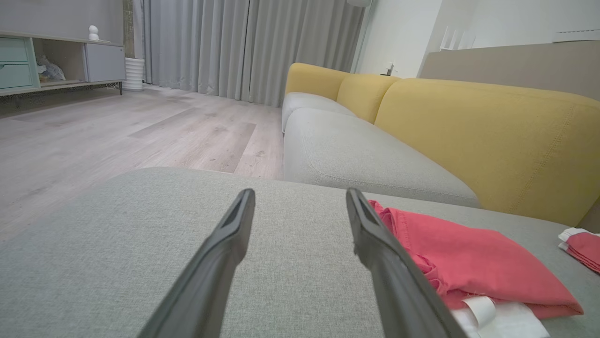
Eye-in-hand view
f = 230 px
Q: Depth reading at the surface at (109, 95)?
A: about 2250 mm
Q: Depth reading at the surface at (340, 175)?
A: about 603 mm
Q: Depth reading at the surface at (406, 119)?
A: about 1234 mm
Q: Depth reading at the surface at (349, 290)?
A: about 217 mm
